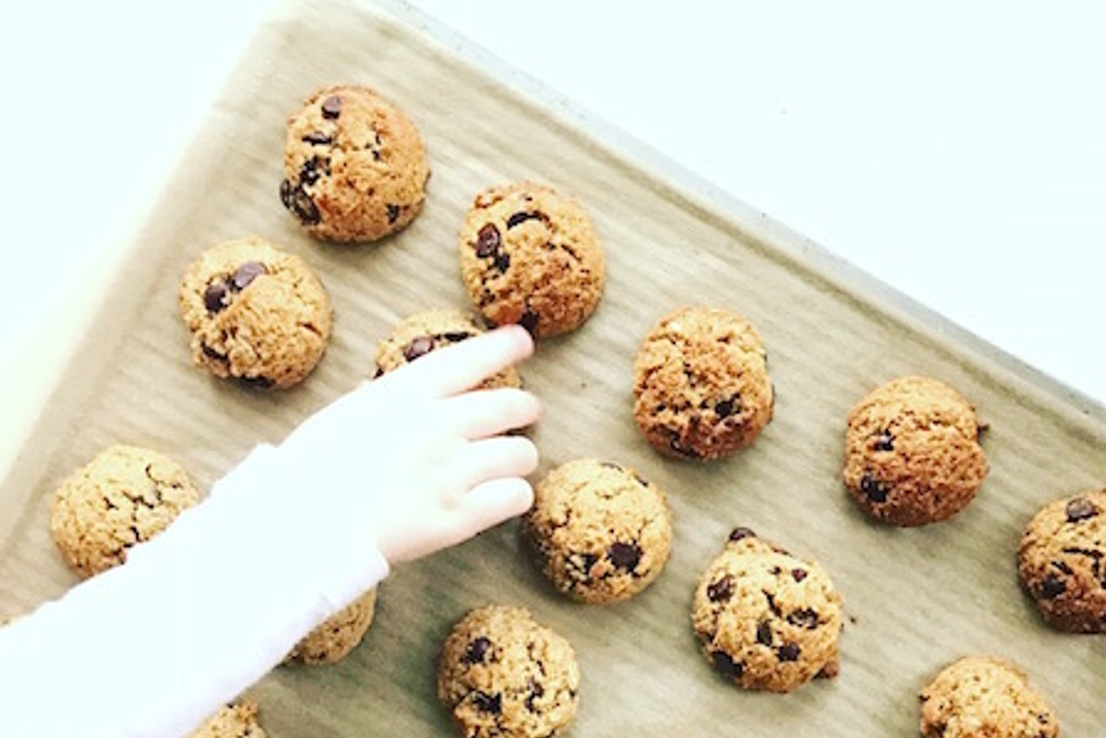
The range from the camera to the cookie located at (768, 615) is 81.8 cm.
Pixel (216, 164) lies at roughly 82.2 cm from the camera.
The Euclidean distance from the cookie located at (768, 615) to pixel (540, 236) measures 14.2 cm.
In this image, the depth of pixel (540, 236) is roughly 81.1 cm.
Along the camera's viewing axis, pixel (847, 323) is 84.0 cm out.
